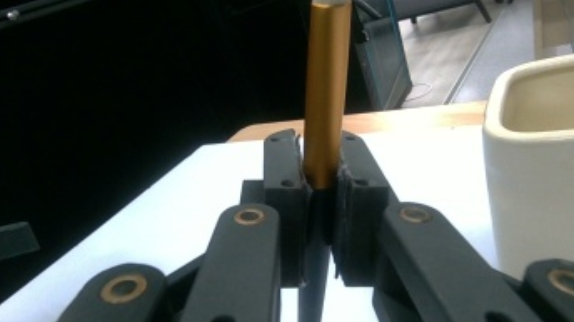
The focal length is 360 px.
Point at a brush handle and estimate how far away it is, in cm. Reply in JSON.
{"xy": [331, 17], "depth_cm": 8.0}
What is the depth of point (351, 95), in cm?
155.2
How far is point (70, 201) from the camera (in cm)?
106.1
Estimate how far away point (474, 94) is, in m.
1.875
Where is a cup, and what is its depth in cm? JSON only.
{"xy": [561, 117], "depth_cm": 18.7}
